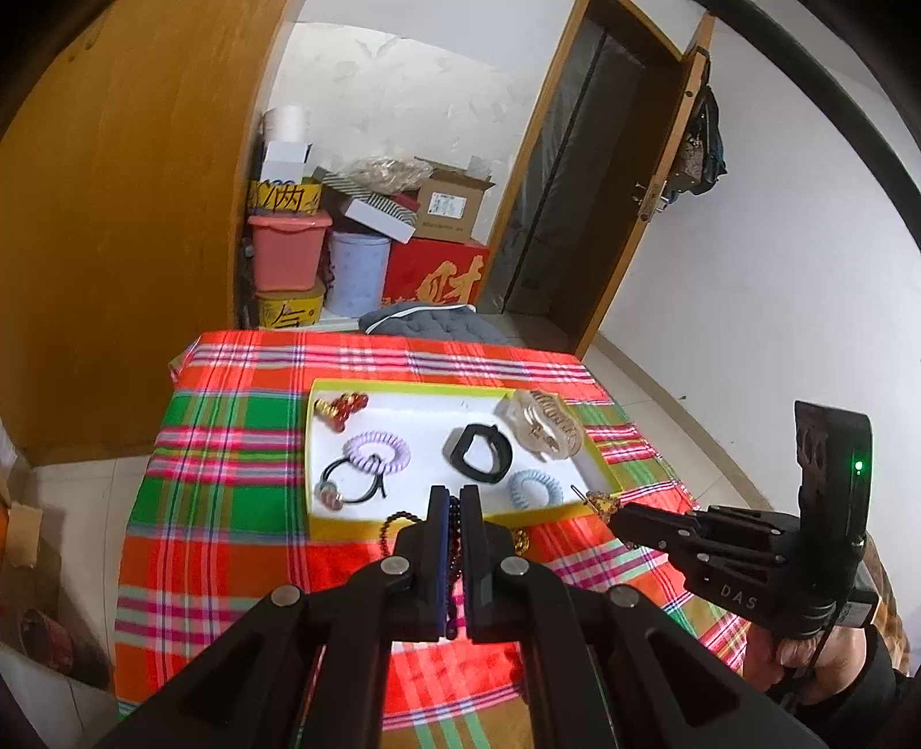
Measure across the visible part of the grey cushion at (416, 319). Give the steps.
Physical size ≈ 39.9 cm
Opposite edges: (363, 315), (494, 326)
Size in pixels = √((494 − 363)² + (326 − 315)²) = 131 px
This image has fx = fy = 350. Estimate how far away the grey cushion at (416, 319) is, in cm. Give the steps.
Distance = focal length × physical size / size in pixels = 350 × 39.9 / 131 = 106.6 cm
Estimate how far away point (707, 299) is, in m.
1.446
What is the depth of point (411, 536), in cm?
9.3
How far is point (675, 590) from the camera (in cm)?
26.4
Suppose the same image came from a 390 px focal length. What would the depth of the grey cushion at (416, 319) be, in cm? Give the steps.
Distance = focal length × physical size / size in pixels = 390 × 39.9 / 131 = 118.8 cm
